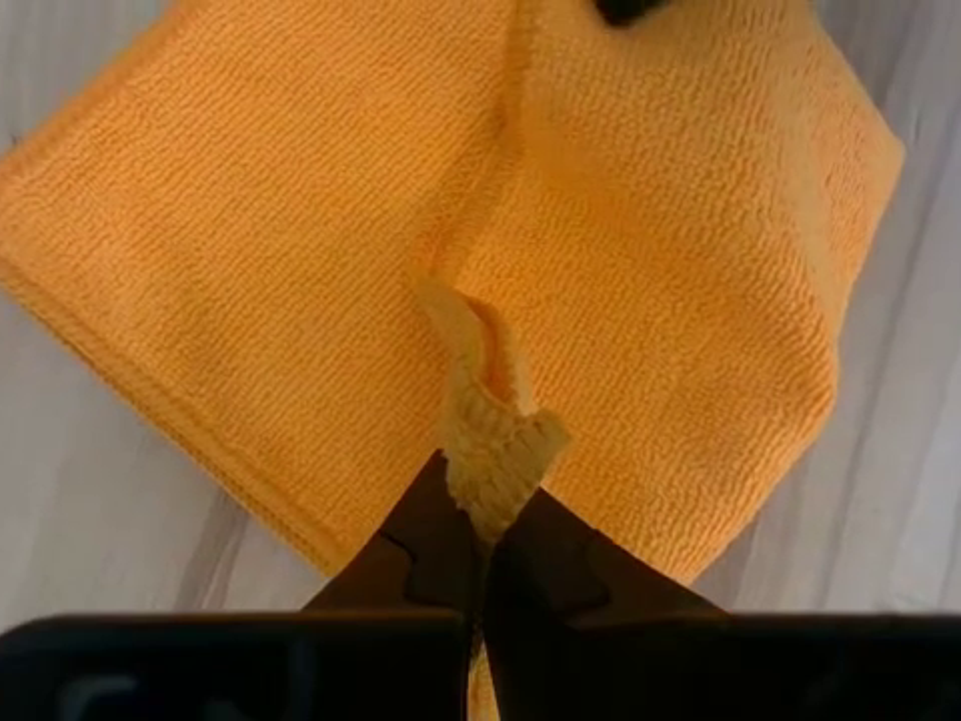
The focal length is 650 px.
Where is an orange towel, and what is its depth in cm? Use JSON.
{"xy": [631, 177], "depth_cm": 15.4}
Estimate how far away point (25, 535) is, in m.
0.16
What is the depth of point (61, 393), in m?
0.16
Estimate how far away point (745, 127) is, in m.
0.15
